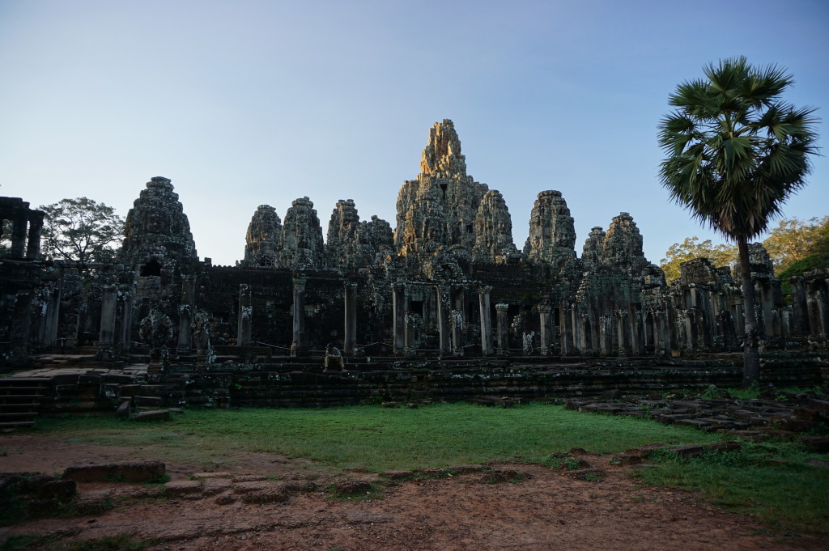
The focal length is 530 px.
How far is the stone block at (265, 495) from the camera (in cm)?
452.3
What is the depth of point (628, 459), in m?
6.148
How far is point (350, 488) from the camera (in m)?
4.805
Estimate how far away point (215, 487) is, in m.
4.785
